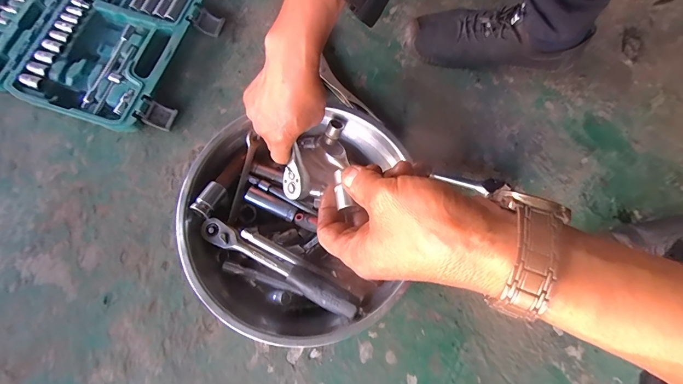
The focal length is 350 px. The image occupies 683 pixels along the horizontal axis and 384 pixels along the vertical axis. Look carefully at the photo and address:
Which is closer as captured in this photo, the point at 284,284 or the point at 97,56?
the point at 284,284

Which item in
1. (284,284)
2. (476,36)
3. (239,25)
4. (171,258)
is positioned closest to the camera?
(284,284)

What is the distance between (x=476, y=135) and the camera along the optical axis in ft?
1.677

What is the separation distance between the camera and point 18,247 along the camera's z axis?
17.37 inches

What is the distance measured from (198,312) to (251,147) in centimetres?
21.0

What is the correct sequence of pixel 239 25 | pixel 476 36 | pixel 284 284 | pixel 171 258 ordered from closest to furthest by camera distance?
pixel 284 284, pixel 171 258, pixel 476 36, pixel 239 25

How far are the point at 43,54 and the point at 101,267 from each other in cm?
30.5

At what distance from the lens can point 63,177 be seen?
0.464 m

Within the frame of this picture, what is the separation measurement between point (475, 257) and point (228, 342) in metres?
0.353

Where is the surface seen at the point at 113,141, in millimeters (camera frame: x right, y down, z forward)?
(-312, -68, 480)

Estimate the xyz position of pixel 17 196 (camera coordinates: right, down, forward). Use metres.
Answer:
(-0.417, 0.005, 0.452)

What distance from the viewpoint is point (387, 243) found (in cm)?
18.7

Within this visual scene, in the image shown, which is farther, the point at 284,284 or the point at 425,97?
the point at 425,97

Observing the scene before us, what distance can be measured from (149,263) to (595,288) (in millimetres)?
460

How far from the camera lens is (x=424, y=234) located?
0.565 ft

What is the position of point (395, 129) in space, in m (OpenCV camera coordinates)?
(0.078, -0.090, 0.505)

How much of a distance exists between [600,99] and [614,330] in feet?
1.686

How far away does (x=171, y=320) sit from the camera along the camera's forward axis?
42.2 cm

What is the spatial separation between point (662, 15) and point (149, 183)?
2.696 feet

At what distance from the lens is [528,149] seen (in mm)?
506

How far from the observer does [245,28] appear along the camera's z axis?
546 millimetres

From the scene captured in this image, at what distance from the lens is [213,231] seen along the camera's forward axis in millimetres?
391

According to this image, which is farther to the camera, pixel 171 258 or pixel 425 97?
pixel 425 97
